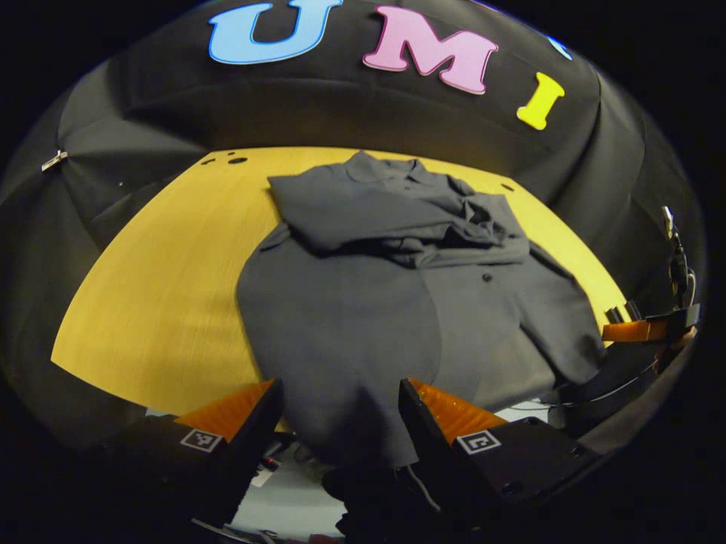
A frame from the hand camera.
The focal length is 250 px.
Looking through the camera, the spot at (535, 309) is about 26.0 cm away.
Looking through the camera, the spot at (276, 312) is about 21.9 cm away.
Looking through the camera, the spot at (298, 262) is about 27.3 cm away.
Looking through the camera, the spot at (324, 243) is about 27.8 cm away.
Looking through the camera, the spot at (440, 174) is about 56.2 cm away.
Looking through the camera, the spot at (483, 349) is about 21.9 cm away.
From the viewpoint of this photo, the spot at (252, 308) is 21.7 cm away.
